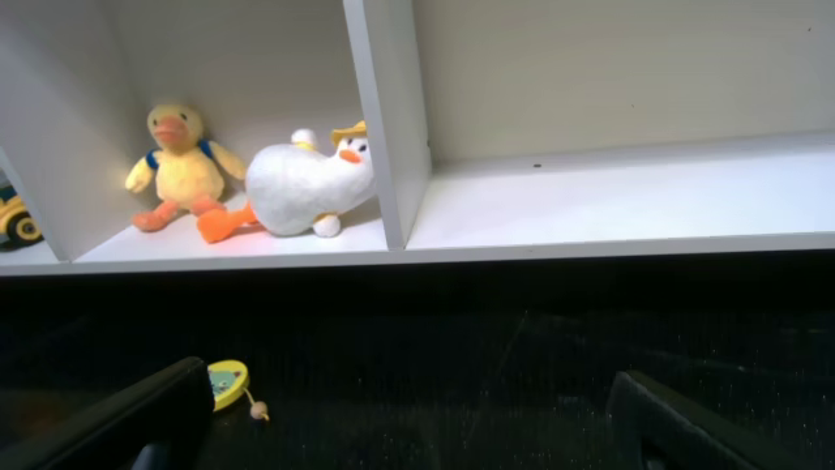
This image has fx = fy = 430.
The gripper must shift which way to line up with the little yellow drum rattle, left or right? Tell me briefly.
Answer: The little yellow drum rattle? left.
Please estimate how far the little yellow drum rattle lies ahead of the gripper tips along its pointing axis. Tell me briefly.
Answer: 18 centimeters in the pointing direction.
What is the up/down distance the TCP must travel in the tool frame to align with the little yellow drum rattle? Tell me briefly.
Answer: Shift 18 centimeters down to line up.
